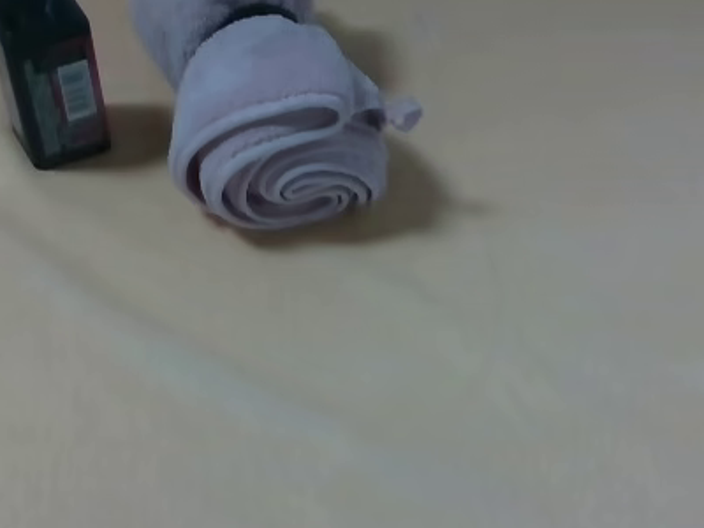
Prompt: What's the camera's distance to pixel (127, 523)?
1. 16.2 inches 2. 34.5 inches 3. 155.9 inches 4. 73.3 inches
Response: 1

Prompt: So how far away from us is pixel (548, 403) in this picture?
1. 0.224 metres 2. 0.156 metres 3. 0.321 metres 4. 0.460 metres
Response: 4

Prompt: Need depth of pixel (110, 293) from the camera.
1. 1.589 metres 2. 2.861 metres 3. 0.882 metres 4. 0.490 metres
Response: 4

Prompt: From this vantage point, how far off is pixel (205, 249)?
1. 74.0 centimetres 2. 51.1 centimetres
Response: 2

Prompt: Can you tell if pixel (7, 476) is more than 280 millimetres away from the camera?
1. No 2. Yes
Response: 2

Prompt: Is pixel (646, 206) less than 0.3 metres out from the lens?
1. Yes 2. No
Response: 2

